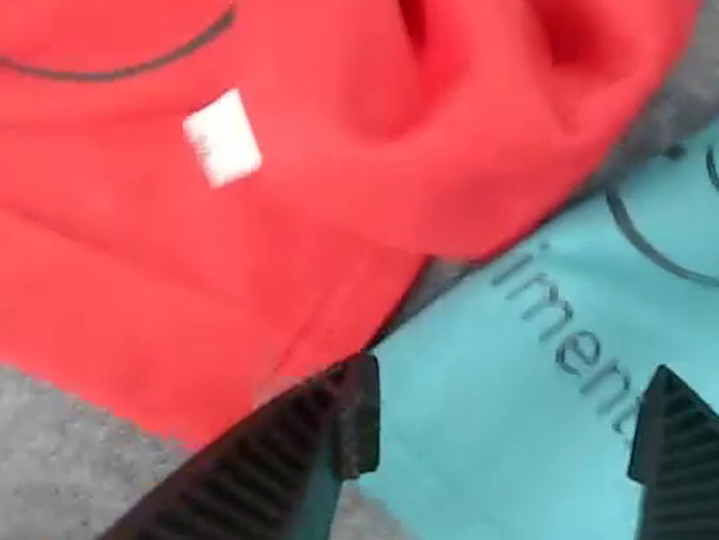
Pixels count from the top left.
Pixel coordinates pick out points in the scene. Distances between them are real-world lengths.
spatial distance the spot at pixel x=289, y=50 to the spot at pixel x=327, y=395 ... 9.2 cm
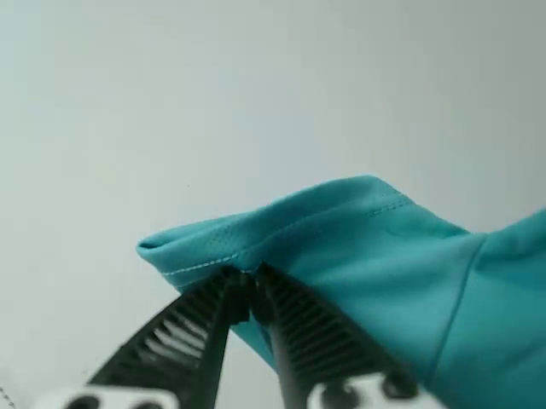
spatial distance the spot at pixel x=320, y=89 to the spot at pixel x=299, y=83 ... 1.8 cm
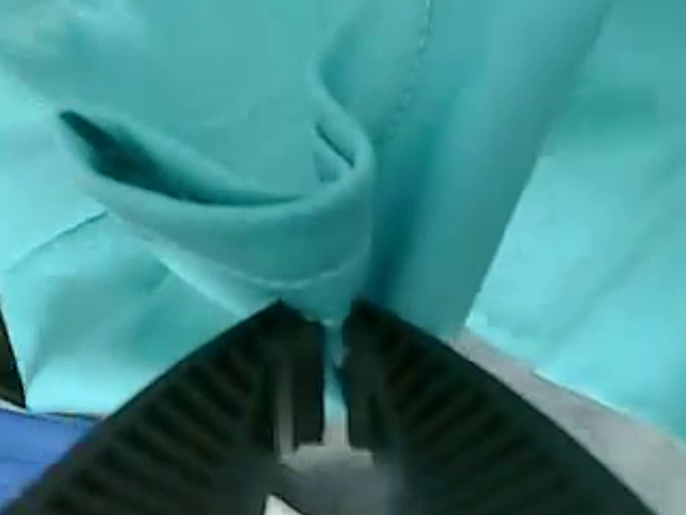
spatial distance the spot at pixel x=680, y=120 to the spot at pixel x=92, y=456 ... 15.5 cm
